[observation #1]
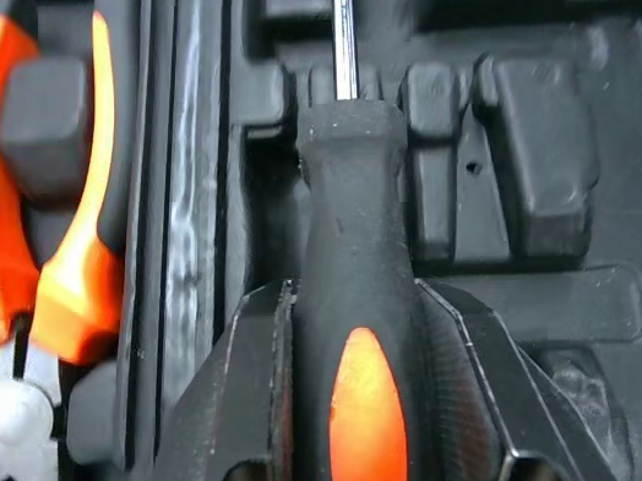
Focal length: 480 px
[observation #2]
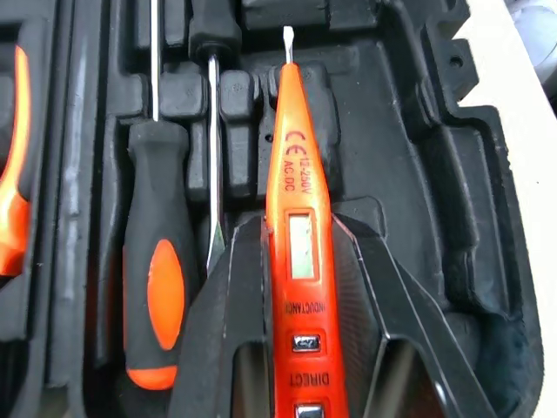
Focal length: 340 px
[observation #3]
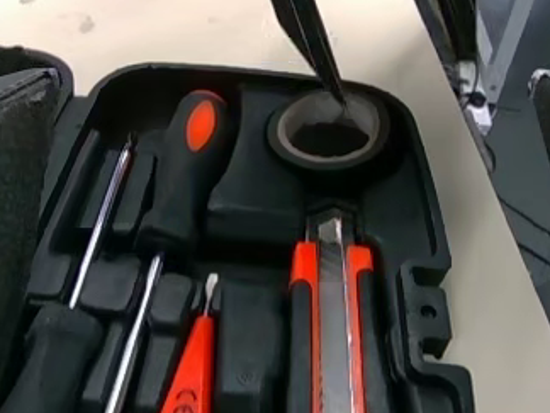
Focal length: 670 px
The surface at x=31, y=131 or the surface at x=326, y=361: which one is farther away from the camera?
surface at x=326, y=361

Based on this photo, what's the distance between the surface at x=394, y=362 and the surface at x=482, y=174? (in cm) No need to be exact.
14

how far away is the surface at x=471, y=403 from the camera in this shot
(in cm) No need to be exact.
19

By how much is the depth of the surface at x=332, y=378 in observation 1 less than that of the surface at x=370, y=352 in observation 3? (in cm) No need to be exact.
13

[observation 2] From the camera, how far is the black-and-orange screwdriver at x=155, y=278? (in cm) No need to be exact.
11

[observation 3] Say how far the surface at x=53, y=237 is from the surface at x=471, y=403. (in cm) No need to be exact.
14

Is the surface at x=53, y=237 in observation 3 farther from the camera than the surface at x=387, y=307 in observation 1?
Yes.

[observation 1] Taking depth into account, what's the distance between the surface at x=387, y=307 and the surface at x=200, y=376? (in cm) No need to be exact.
3

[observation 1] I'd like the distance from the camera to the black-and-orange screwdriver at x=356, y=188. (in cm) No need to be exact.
9

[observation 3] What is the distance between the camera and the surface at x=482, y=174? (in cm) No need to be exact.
31

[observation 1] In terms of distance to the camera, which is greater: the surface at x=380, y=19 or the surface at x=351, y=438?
surface at x=380, y=19

